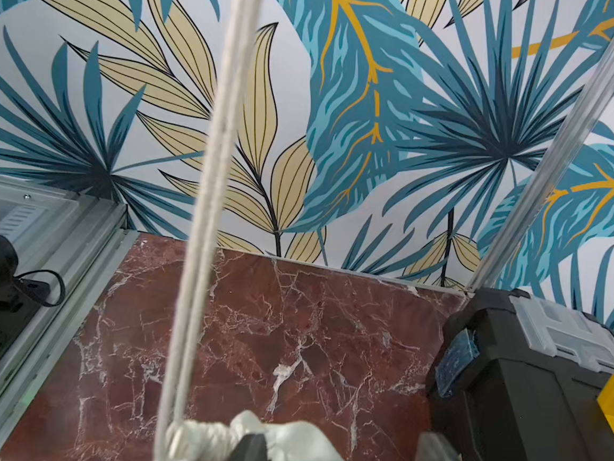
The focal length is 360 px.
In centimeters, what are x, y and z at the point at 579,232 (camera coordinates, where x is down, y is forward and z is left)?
(0.3, 56.4, -46.4)

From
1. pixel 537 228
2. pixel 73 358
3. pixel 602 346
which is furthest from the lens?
pixel 537 228

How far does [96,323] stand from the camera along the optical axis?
0.47m

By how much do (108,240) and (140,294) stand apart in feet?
0.42

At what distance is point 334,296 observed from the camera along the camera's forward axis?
0.61 m

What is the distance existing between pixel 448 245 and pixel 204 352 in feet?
1.71

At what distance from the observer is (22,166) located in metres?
0.64

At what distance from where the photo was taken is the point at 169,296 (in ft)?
1.74

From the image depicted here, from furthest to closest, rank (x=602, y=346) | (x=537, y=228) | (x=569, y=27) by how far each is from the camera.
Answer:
1. (x=537, y=228)
2. (x=569, y=27)
3. (x=602, y=346)

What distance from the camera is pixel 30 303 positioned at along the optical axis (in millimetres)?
459

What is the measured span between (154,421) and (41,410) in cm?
10.4

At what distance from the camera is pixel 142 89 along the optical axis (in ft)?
1.89

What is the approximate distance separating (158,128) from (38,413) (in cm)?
39.6

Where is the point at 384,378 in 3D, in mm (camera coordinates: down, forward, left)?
(197, 492, -113)

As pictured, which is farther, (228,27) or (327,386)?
(228,27)

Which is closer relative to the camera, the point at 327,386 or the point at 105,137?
the point at 327,386

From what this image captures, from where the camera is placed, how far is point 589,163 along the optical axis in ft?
1.87

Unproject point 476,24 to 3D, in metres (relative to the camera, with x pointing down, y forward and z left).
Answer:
(-0.285, 0.525, -0.256)

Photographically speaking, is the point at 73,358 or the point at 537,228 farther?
the point at 537,228

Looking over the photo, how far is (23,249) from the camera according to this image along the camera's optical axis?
53.3cm

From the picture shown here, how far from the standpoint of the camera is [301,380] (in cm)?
46.2

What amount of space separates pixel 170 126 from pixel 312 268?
0.32 m

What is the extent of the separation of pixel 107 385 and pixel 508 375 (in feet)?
1.37
